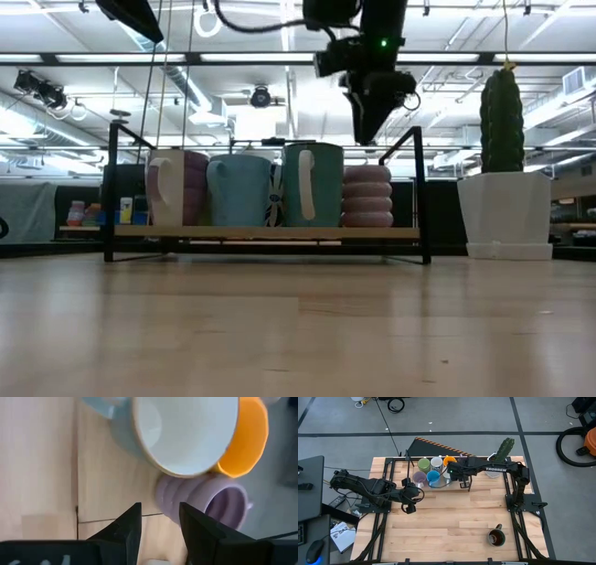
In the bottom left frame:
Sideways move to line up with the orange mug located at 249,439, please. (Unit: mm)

Right by 120 millimeters

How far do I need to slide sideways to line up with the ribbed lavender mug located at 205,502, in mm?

Right by 52 millimeters

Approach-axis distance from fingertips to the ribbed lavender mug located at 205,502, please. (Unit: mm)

52 millimeters

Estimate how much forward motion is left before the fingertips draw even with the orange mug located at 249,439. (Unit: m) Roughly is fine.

0.11 meters

